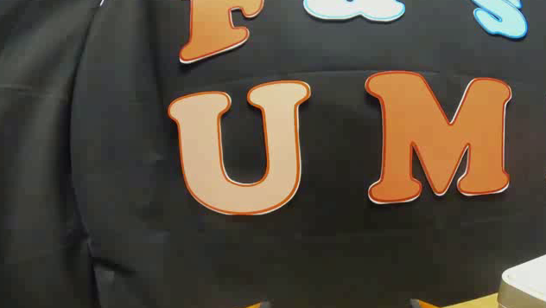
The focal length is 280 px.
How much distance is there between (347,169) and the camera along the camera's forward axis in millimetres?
595

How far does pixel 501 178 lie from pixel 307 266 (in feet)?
1.799

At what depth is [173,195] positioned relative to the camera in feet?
2.201

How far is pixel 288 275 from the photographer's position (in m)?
0.611

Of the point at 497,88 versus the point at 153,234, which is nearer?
the point at 497,88

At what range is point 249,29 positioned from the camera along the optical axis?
2.046 feet

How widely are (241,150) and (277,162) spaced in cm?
8.9

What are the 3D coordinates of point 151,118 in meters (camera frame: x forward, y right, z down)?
(0.684, -0.326, -0.110)

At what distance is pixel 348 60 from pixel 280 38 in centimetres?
17.2

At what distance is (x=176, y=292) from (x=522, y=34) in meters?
1.266

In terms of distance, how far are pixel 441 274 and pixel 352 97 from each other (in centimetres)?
55.5

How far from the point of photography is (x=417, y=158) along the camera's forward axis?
55.8 cm

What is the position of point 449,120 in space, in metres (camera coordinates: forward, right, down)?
(0.533, 0.393, -0.098)

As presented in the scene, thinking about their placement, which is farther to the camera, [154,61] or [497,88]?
[154,61]

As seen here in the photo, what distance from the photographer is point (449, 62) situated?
536 mm

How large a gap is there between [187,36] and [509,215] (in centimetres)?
99.9

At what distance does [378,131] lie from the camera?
573mm

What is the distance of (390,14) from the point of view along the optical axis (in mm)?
552

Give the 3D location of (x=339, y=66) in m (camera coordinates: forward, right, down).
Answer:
(0.588, 0.142, -0.229)

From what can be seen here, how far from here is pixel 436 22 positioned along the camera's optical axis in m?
0.536
